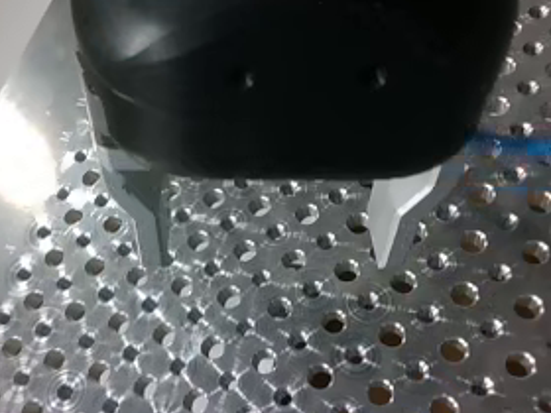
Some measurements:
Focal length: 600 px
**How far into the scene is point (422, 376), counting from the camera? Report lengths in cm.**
20 cm

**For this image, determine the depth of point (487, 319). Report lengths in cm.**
21 cm

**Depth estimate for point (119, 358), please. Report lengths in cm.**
22 cm

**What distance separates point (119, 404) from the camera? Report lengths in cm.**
21 cm

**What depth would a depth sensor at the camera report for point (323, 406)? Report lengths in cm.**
20 cm

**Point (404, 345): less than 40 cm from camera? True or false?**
true

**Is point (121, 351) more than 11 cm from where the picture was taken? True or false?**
true

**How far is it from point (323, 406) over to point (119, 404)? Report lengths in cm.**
7 cm

